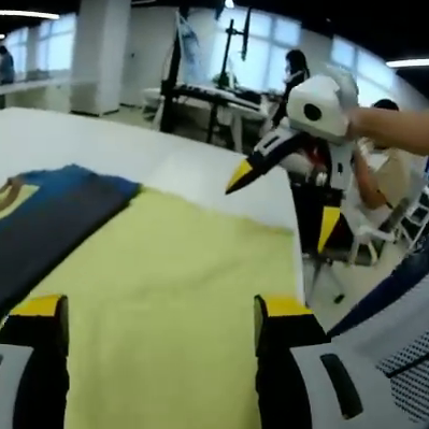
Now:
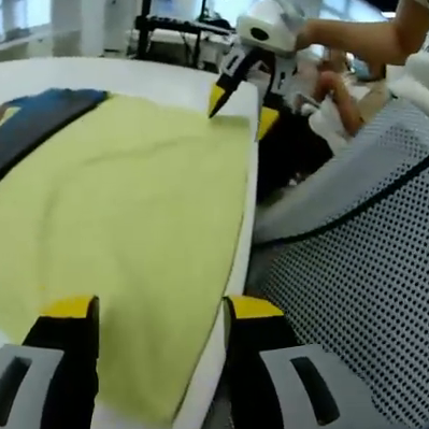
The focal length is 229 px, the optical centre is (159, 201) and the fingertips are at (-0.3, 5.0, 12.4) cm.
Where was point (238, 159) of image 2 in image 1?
[284, 283]
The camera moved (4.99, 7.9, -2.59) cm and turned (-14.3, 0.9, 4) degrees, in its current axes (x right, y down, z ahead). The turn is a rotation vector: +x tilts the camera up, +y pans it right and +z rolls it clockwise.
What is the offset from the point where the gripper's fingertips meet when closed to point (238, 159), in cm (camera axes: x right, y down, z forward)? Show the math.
In image 1: (284, 283)
Lens distortion: too large to triangulate
Depth ~ 25.4 cm
Right of the camera ~ 9.2 cm
Down from the camera ~ -5.0 cm
From the fingertips = (right, down, depth) - fingertips = (9.2, -5.0, 25.4) - (-0.3, 5.0, 12.4) = (9.5, -10.0, 13.0) cm
Between the fingers? no
